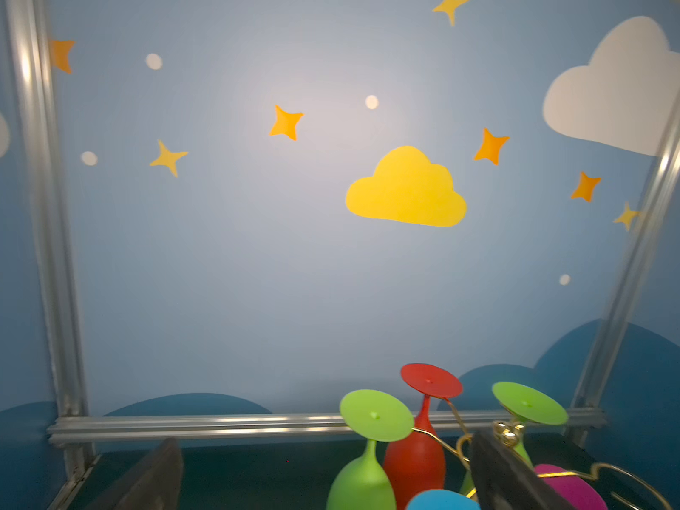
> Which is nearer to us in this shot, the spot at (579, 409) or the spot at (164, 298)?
the spot at (164, 298)
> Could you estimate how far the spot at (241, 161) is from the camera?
489 mm
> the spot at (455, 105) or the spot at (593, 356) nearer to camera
the spot at (455, 105)
